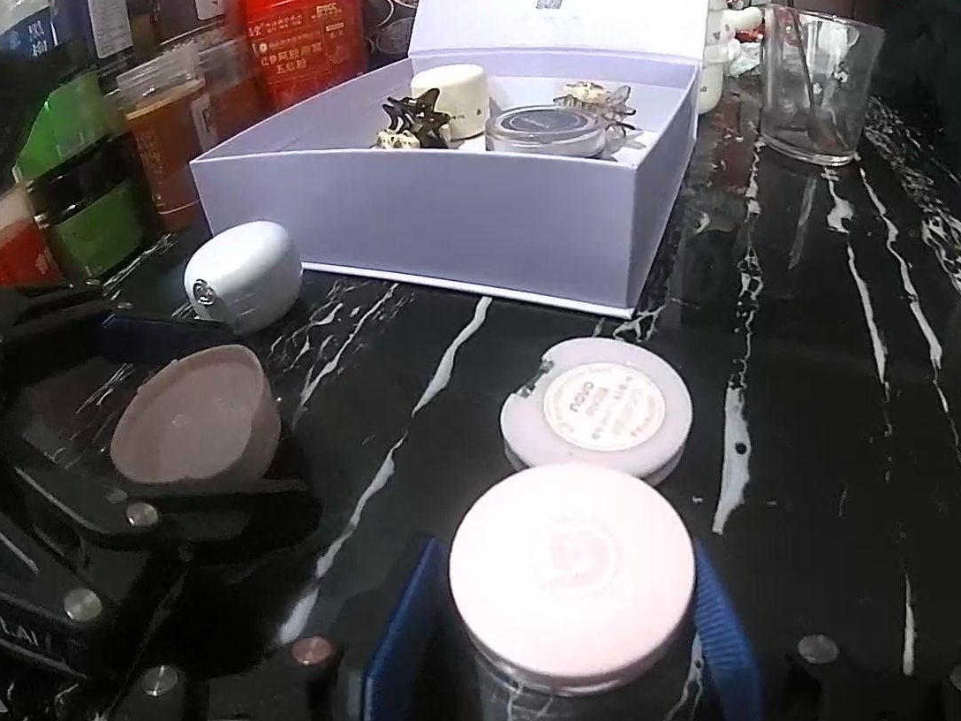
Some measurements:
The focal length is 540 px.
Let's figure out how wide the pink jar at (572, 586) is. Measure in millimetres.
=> Just about 49 millimetres.
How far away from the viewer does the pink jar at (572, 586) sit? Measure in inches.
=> 4.0 inches from the camera.
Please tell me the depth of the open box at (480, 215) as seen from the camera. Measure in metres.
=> I'd say 0.185 metres.
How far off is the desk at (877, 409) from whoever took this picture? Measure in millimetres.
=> It's about 163 millimetres away.
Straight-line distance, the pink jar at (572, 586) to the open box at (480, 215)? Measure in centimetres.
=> Around 13.7 centimetres, point to point.
